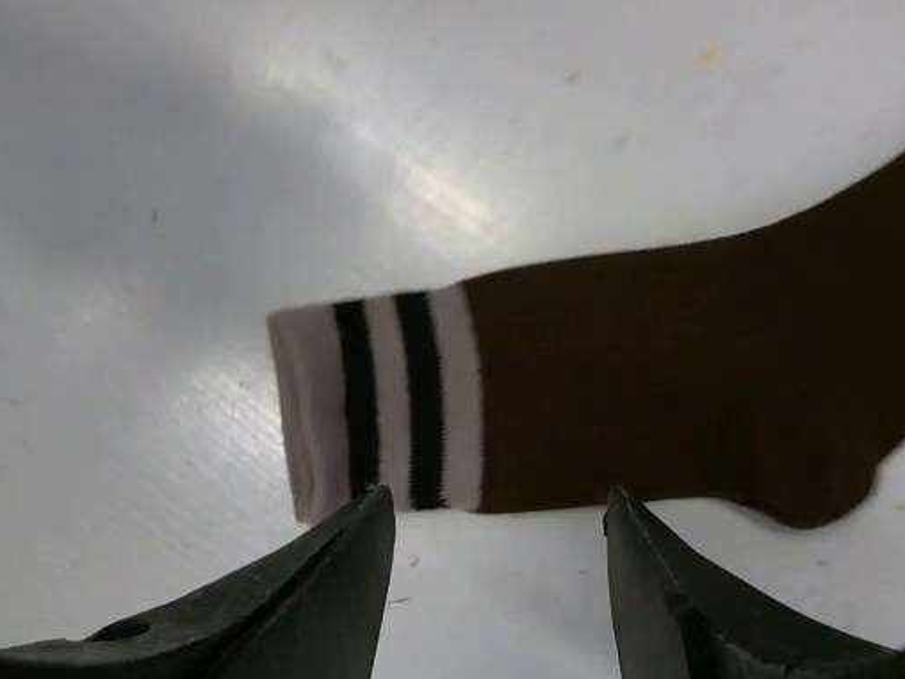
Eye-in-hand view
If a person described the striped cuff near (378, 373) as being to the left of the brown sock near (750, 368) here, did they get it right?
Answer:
Yes
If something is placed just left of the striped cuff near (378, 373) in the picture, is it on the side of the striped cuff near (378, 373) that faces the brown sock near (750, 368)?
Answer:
No
